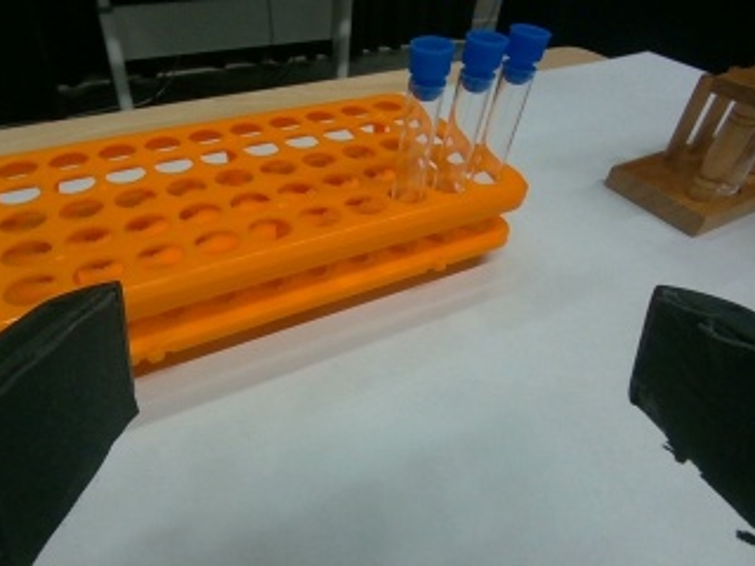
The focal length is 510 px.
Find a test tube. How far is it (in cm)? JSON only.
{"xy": [430, 50], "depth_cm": 18.6}
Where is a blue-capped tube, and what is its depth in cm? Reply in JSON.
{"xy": [529, 36], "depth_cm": 20.2}
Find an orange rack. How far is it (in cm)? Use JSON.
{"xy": [234, 213], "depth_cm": 21.9}
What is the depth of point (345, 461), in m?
0.188
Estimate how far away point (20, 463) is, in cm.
6.0
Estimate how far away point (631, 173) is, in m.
0.333
